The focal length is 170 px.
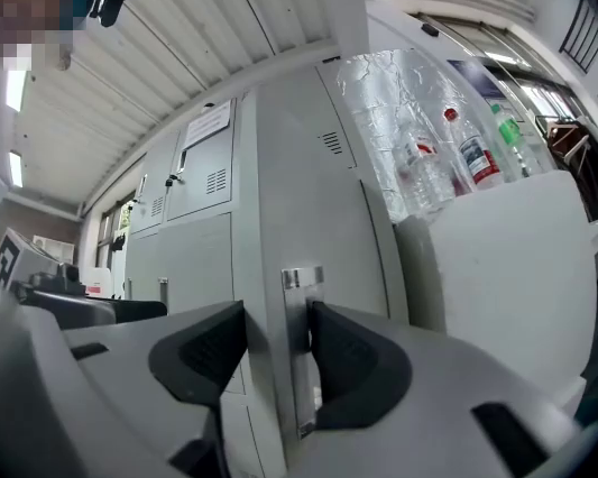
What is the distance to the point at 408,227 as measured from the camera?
26.3 centimetres

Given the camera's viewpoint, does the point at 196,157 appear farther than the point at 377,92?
Yes

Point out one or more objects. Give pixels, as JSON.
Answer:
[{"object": "metal handle plate", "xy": [301, 284]}]

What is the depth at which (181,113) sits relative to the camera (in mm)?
1157

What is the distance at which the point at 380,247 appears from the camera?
273mm

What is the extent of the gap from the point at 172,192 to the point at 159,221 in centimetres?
10.8

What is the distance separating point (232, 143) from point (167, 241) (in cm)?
35.7

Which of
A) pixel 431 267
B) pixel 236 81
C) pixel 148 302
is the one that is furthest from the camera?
pixel 236 81

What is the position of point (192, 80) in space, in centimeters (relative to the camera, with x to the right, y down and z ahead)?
(-96.2, -144.9, 97.8)

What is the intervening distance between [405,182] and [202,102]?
5.728 feet

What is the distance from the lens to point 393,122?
1.059 ft

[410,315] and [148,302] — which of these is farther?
[410,315]

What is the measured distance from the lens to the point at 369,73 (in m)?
0.40

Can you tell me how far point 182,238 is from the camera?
41.1 centimetres

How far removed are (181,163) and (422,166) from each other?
0.70m

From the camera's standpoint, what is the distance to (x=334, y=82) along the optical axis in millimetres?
359

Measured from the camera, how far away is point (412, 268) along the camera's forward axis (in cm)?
25.6

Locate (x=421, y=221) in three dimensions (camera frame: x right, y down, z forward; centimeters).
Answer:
(19.6, -2.4, 24.1)
